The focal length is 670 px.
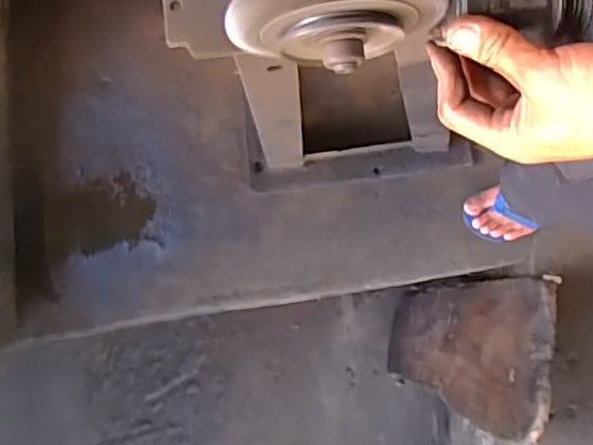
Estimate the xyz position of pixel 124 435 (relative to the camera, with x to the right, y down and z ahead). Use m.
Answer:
(-0.517, 0.637, 2.267)

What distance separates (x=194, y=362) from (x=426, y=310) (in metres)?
0.826

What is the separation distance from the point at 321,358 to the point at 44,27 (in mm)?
1306

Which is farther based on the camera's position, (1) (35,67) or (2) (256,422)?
(2) (256,422)

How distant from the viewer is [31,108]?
53.53 inches

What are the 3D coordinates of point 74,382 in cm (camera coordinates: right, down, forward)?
(-66.8, 46.8, 223.8)

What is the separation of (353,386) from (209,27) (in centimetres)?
178.4

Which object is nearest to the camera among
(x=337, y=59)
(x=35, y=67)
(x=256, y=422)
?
(x=337, y=59)

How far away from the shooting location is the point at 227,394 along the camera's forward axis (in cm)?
223.4

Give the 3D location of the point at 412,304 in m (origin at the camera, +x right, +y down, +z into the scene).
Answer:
(0.336, 0.219, 1.909)

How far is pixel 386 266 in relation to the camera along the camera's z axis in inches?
51.89

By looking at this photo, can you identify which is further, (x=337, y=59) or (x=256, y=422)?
(x=256, y=422)

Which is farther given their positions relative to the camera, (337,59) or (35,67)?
(35,67)

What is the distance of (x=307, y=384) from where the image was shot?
7.245 ft

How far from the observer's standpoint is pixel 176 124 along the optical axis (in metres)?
1.356

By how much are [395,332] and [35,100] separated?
123.3cm

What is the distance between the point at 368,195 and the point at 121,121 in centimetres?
52.4

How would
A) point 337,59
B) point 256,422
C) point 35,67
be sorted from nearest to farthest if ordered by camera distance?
point 337,59 < point 35,67 < point 256,422

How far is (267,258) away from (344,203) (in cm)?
18.1

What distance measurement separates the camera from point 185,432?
2.254 metres

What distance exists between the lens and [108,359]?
2237 millimetres

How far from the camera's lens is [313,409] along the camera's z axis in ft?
7.217

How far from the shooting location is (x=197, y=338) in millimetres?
2223
